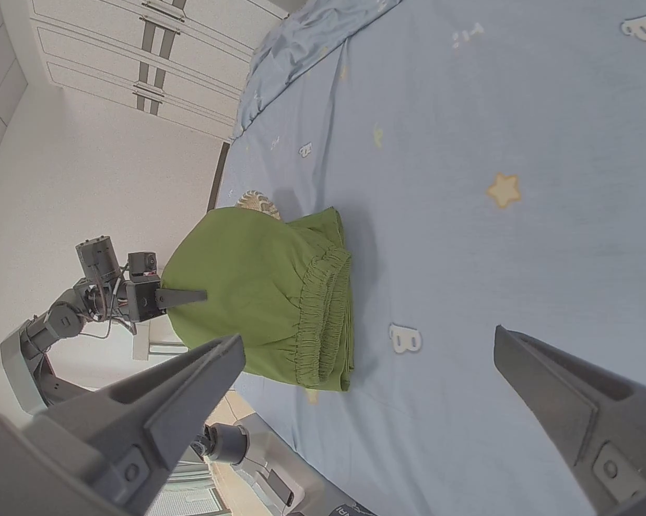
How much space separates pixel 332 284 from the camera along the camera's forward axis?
14.06 inches

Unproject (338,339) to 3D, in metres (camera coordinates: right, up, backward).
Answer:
(0.019, -0.107, -0.354)

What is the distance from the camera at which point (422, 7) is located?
325mm

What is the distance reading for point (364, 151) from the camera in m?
0.410

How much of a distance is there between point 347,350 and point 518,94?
376 millimetres

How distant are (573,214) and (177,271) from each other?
0.462 m

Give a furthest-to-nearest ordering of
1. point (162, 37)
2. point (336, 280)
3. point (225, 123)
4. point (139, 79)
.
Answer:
point (225, 123)
point (139, 79)
point (162, 37)
point (336, 280)

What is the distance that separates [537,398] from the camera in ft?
0.207

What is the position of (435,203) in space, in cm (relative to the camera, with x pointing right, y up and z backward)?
(13.1, 6.1, -29.3)

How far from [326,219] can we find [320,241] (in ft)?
0.163

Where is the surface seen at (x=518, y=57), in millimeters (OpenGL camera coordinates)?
(219, 221, -202)

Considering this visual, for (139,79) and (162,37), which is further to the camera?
(139,79)

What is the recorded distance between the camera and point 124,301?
1.110ft

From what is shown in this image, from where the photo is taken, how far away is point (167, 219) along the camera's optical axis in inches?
105.73

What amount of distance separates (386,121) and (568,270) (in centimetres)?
32.3

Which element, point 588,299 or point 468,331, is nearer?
point 588,299

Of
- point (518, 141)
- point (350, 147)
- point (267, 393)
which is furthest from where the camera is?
point (267, 393)

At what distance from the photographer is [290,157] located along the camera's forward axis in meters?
0.638

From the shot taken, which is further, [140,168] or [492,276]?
[140,168]

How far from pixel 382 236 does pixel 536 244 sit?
7.70 inches

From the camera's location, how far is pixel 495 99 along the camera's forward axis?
230 millimetres

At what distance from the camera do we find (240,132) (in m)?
1.131

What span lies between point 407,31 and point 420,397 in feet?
1.838
